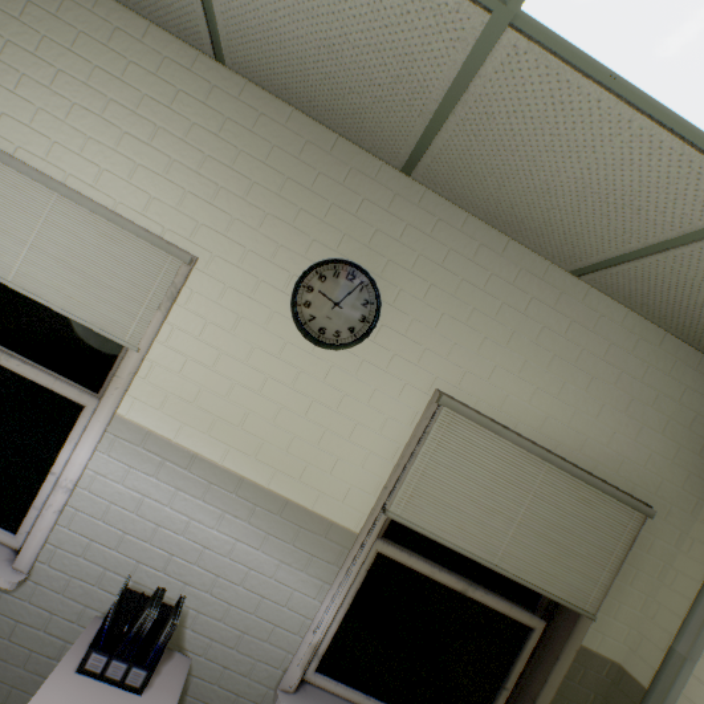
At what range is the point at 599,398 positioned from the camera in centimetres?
233

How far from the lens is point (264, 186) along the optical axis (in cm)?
209

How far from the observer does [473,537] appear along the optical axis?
2141 millimetres

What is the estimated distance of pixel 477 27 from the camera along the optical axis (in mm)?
1280

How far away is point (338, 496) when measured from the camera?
2.10 metres

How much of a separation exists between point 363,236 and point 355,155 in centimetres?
39

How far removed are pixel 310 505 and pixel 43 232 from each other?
70.2 inches

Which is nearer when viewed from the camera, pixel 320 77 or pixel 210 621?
pixel 320 77

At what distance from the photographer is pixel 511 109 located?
58.7 inches

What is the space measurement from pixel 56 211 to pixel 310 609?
2.25 m

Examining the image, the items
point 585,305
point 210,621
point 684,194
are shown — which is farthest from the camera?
point 585,305

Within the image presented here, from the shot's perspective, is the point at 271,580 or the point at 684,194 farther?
the point at 271,580

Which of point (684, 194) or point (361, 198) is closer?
point (684, 194)

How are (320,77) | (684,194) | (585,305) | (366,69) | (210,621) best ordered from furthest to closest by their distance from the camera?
(585,305)
(210,621)
(320,77)
(366,69)
(684,194)

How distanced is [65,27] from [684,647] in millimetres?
4120

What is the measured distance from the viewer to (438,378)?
2.20 metres

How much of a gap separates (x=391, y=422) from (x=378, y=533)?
0.62 m

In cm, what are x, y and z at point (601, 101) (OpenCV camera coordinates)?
(71, -71, 131)

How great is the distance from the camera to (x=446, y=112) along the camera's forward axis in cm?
166

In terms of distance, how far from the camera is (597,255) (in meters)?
2.02

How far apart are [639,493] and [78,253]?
10.1 feet

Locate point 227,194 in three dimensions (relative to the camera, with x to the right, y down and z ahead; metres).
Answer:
(-0.61, -0.75, 2.06)

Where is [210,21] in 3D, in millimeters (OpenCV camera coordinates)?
(-598, -1367, 1828)
